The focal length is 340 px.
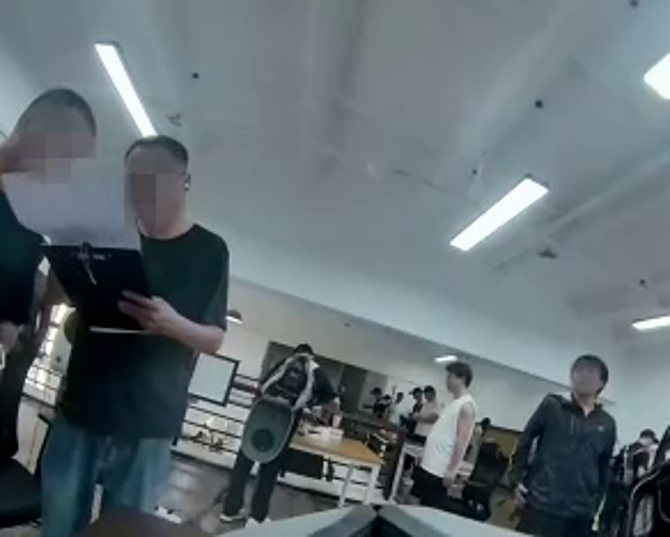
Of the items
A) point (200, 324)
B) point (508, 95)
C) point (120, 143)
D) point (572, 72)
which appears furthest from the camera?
point (120, 143)

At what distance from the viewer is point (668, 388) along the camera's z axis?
10.363 ft

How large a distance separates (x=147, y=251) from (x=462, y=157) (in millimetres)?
3044

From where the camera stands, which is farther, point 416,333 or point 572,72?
point 416,333

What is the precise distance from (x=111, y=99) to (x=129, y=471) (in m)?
3.941

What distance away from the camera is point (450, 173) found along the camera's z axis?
3521 mm

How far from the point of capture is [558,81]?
2183mm

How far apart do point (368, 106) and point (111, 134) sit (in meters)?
3.035

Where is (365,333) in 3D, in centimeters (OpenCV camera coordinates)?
(53.1, 113.6, 594.9)

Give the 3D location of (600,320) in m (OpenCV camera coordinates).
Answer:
(4.059, 0.646, 4.376)

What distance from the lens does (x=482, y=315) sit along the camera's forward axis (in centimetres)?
431.4

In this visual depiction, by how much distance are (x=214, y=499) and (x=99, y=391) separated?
2.393 meters

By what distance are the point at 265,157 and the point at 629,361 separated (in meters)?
5.881

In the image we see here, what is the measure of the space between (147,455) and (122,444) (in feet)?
0.274

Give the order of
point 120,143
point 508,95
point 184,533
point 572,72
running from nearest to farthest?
1. point 184,533
2. point 572,72
3. point 508,95
4. point 120,143

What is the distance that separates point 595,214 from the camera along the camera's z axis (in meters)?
2.955

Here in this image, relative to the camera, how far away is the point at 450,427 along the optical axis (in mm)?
2440

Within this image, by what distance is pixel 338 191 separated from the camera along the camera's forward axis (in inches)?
174.88

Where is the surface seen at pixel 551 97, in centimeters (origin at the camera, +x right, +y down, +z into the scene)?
(160.1, -139.5, 231.7)

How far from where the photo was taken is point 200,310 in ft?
3.440

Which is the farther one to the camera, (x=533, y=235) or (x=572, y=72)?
(x=533, y=235)

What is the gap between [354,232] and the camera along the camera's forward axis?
4.447 m
